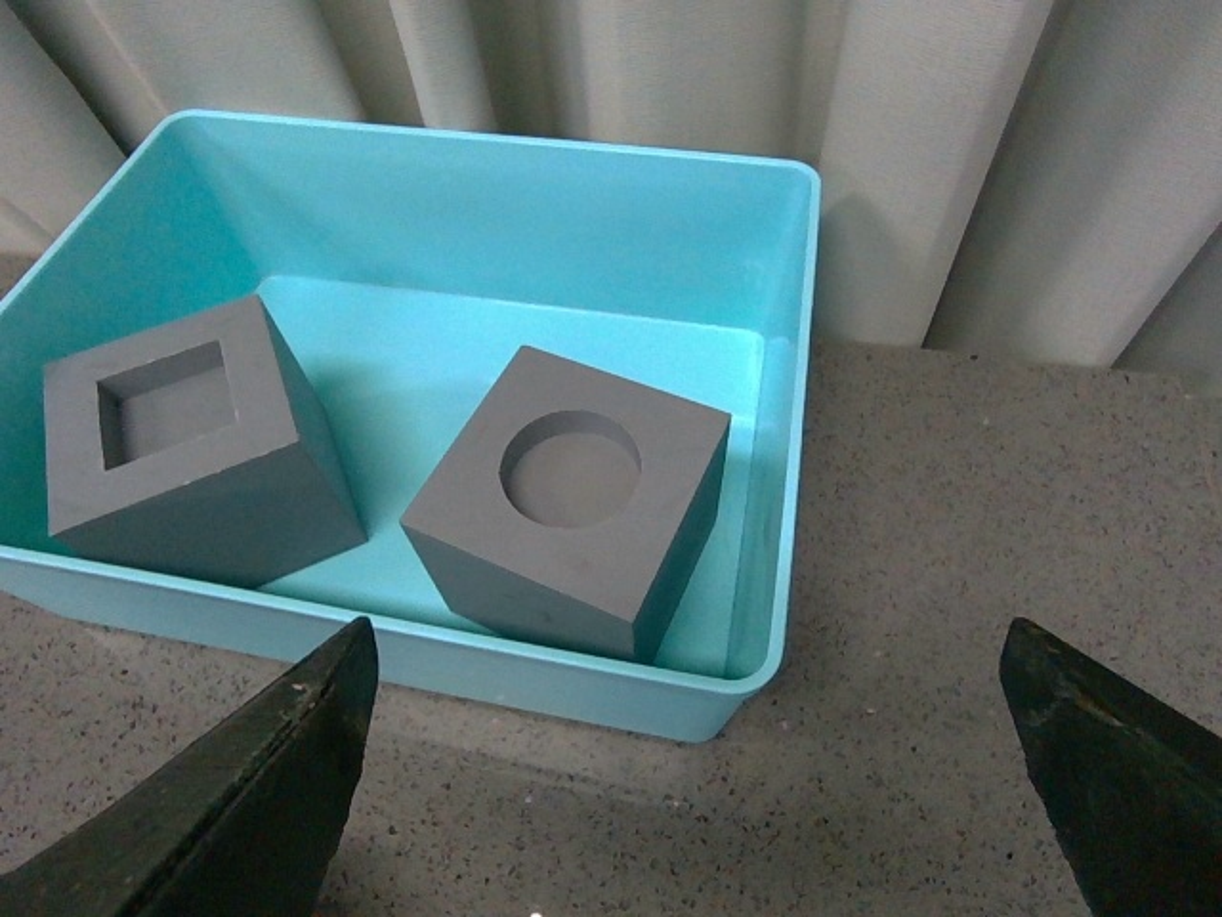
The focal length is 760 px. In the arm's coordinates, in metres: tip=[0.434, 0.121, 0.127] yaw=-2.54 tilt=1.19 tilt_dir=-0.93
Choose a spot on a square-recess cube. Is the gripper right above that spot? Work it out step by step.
Square-recess cube: pixel (193, 463)
Going straight down, the gripper lands at: (674, 900)
Error right in the picture: about -0.171 m
Error up in the picture: about 0.126 m
Picture right, in the arm's axes = (cos(yaw), sin(yaw)) = (cos(-2.54), sin(-2.54)) = (-0.824, -0.566)
Picture up, in the arm's axes = (-sin(yaw), cos(yaw)) = (0.566, -0.824)
Move = error right * picture right + error up * picture up = -0.171 * (-0.824, -0.566) + 0.126 * (0.566, -0.824) = (0.212, -0.007) m
New position = tip + move = (0.434, 0.121) + (0.212, -0.007) = (0.646, 0.114) m
Distance to move = sqrt(0.212^2 + (-0.007)^2) = 0.212 m
Lined up (within 0.02 m)? 0.212 >= 0.02, so no
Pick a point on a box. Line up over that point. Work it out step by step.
Box: pixel (405, 253)
Going straight down, the gripper lands at: (674, 900)
Error right in the picture: about -0.135 m
Error up in the picture: about 0.301 m
Picture right, in the arm's axes = (cos(yaw), sin(yaw)) = (cos(-2.54), sin(-2.54)) = (-0.824, -0.566)
Picture up, in the arm's axes = (-sin(yaw), cos(yaw)) = (0.566, -0.824)
Move = error right * picture right + error up * picture up = -0.135 * (-0.824, -0.566) + 0.301 * (0.566, -0.824) = (0.282, -0.172) m
New position = tip + move = (0.434, 0.121) + (0.282, -0.172) = (0.716, -0.051) m
Distance to move = sqrt(0.282^2 + (-0.172)^2) = 0.330 m
Lined up before moving (within 0.02 m)? 0.330 >= 0.02, so no
